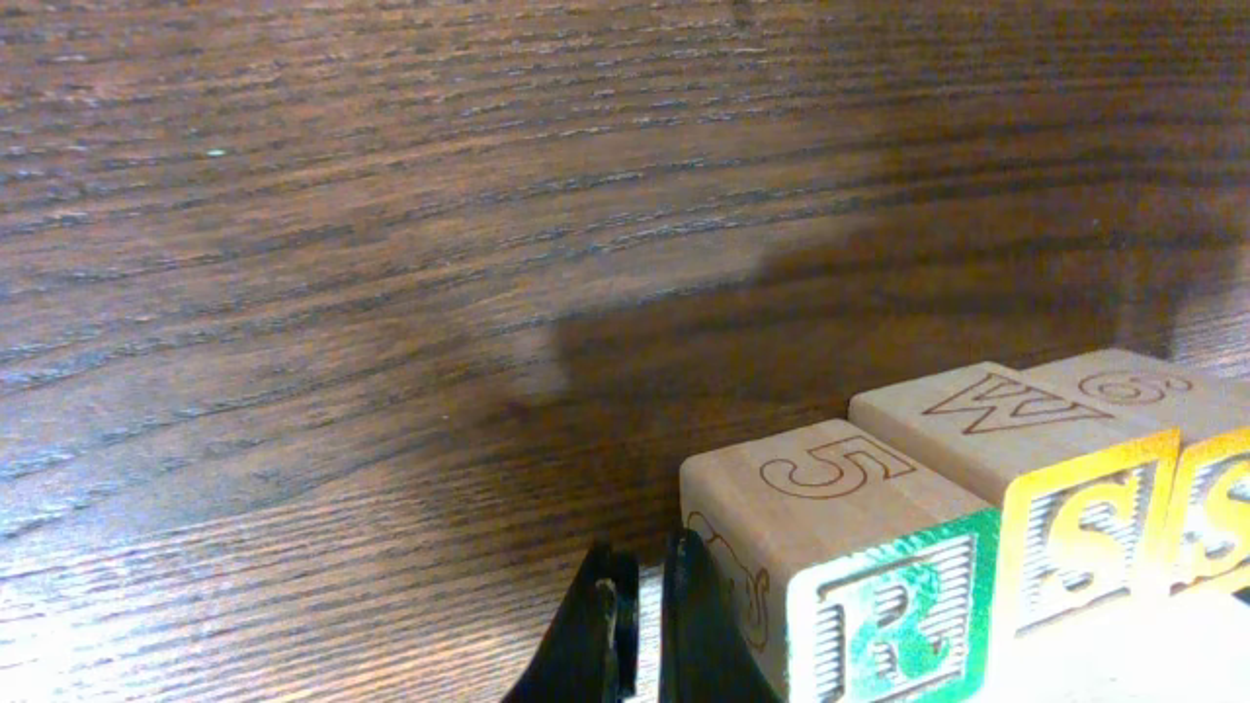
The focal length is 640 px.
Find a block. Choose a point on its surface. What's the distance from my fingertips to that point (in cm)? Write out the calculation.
Where the fingertips would meet: at (619, 577), depth ≈ 9.5 cm
Block: at (852, 539), depth ≈ 7.4 cm
Ahead = object depth − fingertip depth = 7.4 − 9.5 = -2.1 cm
Right of the fingertips ≈ 2.7 cm
Down from the fingertips ≈ -1.2 cm
Straight-line distance = √(ahead² + right² + down²) = √((-2.1)² + 2.7² + (-1.2)²) = 3.6 cm
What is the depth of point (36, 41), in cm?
6.2
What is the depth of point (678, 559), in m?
0.08
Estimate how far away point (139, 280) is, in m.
0.07
